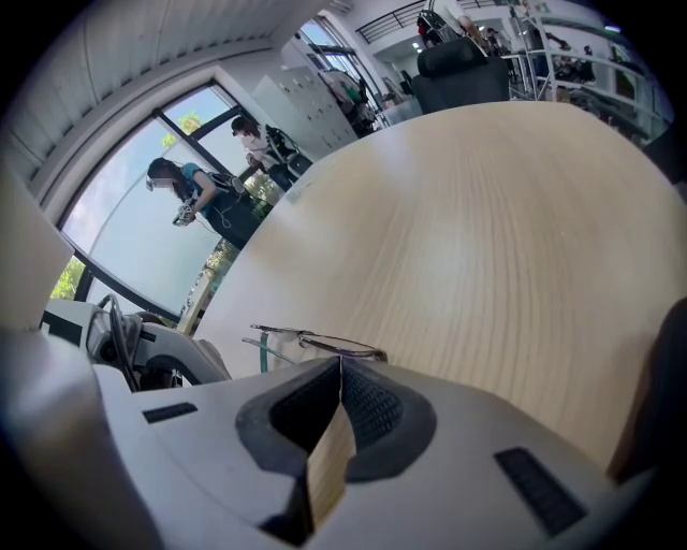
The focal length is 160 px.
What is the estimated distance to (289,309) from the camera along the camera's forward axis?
0.662ft

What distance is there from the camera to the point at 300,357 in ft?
0.507

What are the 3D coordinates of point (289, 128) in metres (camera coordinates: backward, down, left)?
(-1.565, -1.858, 0.670)

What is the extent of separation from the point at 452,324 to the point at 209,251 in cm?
215.3

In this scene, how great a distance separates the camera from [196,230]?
1398mm

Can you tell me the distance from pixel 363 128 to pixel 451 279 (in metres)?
3.634

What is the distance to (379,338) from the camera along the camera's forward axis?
122 millimetres

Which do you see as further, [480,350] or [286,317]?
[286,317]

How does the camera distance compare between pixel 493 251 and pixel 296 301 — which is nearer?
pixel 493 251

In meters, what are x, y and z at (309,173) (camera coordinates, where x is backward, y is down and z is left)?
(-0.548, -0.390, 0.125)

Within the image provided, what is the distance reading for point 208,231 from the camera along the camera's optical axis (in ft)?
4.881

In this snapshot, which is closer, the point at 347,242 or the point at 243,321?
the point at 347,242

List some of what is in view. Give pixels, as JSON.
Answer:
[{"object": "window", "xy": [161, 236]}]

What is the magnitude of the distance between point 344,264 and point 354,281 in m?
0.031

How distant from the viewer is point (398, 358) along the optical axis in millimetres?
107

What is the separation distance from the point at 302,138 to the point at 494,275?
7.913 ft

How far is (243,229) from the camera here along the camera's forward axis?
1140mm

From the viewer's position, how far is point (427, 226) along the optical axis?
5.85 inches
